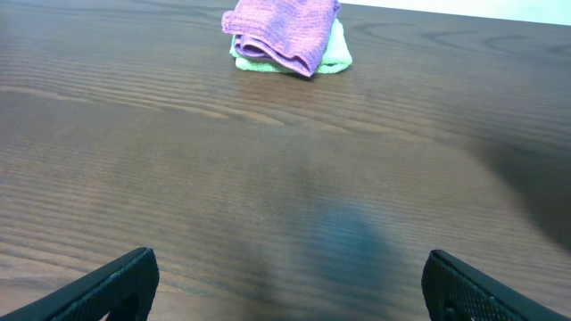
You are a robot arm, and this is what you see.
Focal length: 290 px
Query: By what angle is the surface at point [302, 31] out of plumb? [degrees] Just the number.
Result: 78
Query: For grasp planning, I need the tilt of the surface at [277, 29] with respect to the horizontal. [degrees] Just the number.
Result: 43
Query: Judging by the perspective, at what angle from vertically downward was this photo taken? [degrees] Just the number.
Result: 40
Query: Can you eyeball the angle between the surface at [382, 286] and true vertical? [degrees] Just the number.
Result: 90
